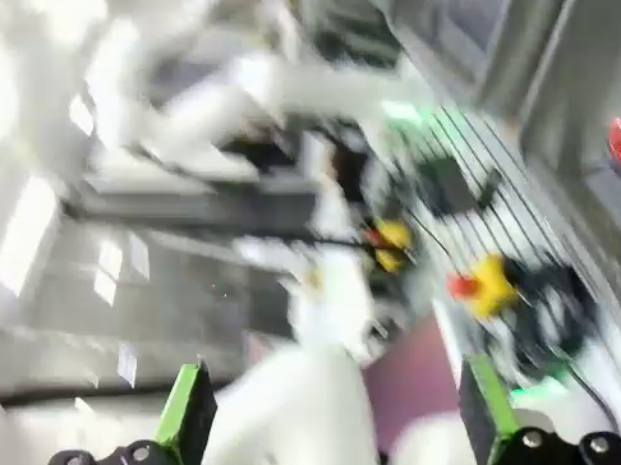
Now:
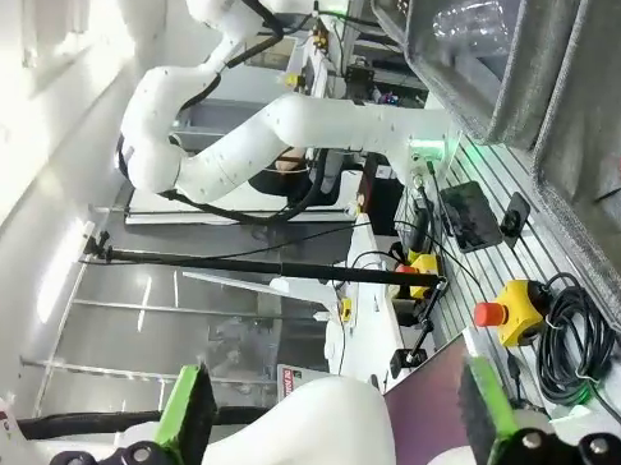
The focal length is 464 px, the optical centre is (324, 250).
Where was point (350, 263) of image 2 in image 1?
[320, 232]
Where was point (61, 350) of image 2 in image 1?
[26, 316]
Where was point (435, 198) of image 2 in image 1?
[408, 168]
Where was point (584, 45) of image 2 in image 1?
[575, 20]
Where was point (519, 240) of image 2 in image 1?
[492, 213]
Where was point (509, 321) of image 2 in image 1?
[483, 296]
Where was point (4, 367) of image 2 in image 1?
out of view
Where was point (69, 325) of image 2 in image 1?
[33, 291]
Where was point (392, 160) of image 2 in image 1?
[366, 128]
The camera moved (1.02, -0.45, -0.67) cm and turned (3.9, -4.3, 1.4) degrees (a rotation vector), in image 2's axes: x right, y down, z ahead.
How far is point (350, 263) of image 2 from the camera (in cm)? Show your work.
Match in image 1: (320, 232)
Lens distortion: small
Corrected for the turn = (320, 232) rotated by (-3.9, 4.3, -1.4) degrees = (355, 263)
Parallax in x = 355 - 350 = 5 px, too small to triangulate
Depth ≈ 128.6 cm
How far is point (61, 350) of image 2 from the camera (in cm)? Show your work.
Match in image 1: (26, 316)
Lens distortion: too large to triangulate
Depth ≈ 320.6 cm
